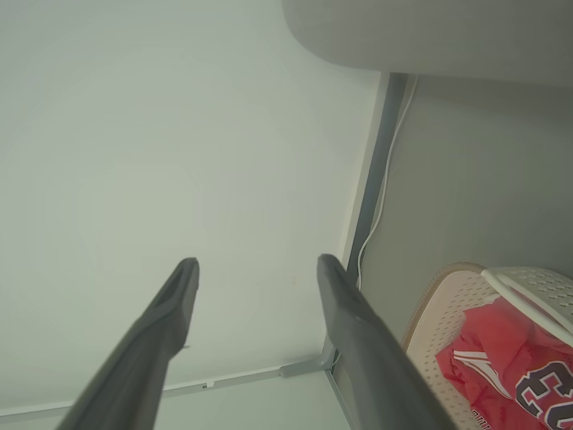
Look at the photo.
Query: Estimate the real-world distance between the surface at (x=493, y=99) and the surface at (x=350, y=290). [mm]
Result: It comes to 574 mm.
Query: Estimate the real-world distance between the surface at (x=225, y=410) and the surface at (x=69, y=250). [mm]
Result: It comes to 668 mm.
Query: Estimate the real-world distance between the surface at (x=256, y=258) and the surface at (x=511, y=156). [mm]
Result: It comes to 574 mm.
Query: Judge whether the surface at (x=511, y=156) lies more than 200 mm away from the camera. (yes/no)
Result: yes
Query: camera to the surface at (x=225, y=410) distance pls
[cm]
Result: Roughly 86.1 cm.
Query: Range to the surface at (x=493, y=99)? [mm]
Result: 521 mm from the camera.
